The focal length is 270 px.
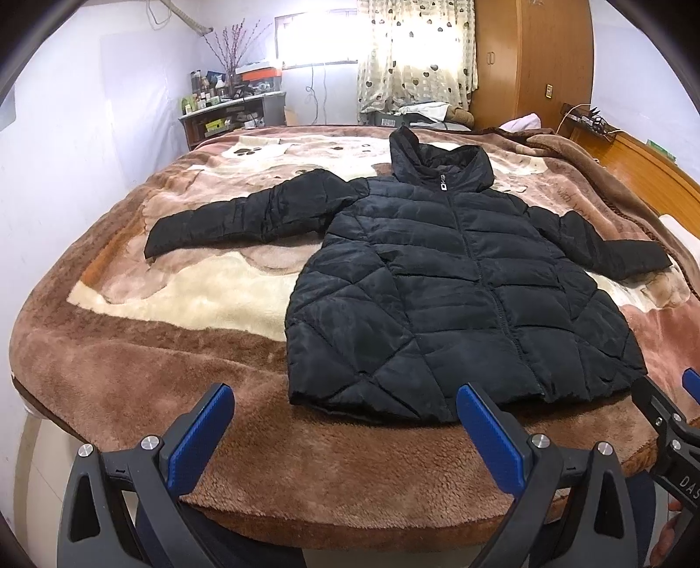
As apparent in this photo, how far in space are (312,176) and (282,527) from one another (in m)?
0.554

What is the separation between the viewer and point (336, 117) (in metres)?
1.762

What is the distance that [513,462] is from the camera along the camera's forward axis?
6.0 cm

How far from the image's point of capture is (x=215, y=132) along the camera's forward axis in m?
1.512

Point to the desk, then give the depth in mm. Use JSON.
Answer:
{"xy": [232, 116], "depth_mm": 1480}

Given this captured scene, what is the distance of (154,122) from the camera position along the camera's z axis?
3.687ft

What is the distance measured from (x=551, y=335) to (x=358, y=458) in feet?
0.858

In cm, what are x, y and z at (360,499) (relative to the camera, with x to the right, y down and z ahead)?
(1.0, 15.5, 17.7)

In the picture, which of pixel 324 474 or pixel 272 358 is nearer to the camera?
pixel 324 474

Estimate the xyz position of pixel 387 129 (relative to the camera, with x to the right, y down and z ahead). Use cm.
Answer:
(19.4, -86.8, 111.3)

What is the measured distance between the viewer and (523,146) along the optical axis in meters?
0.851

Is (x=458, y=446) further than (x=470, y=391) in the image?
Yes

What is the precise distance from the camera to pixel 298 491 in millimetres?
179

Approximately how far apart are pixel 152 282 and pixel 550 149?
1.297 m

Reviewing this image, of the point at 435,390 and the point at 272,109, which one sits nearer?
the point at 435,390

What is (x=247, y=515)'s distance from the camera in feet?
0.528

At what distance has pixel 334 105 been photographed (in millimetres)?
1688

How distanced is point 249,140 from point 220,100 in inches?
44.13

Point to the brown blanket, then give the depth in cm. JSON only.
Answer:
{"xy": [145, 363], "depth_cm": 25.1}
